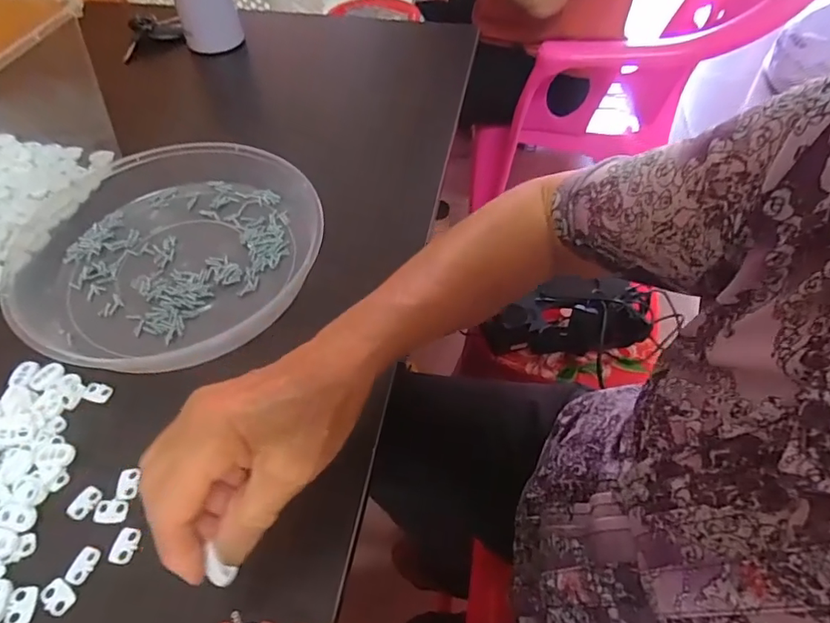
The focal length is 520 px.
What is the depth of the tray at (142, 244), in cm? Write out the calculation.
Edge pixels: (1, 311), (321, 205)
Actual size ≈ 27.3 cm
Apparent size = √((321 - 1)² + (311 - 205)²) = 337 px
Distance from the camera = focal length · actual size / apparent size = 520 · 27.3 / 337 = 42.1 cm
